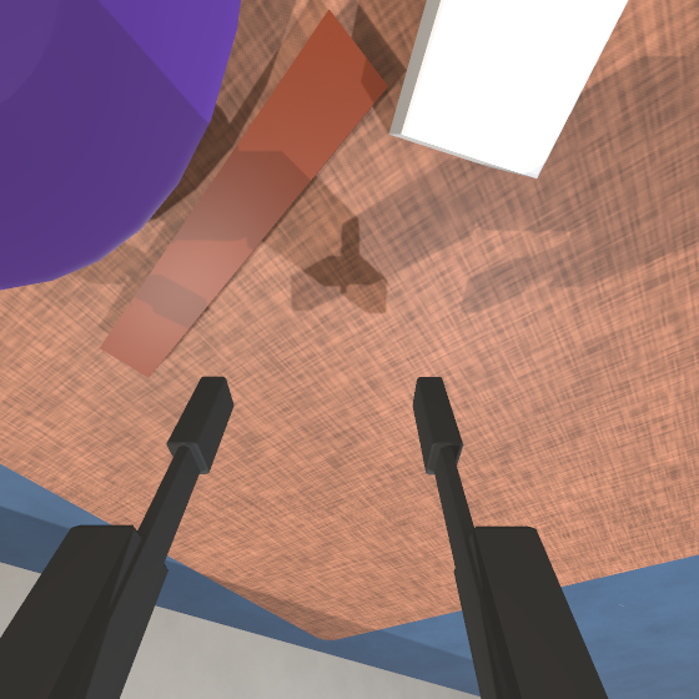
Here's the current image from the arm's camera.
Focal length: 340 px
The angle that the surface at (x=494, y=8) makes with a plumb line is 90°.
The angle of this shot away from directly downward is 33°.
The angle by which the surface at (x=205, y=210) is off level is 0°.
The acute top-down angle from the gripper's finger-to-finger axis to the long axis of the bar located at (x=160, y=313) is 46°.
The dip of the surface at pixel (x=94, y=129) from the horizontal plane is 22°.
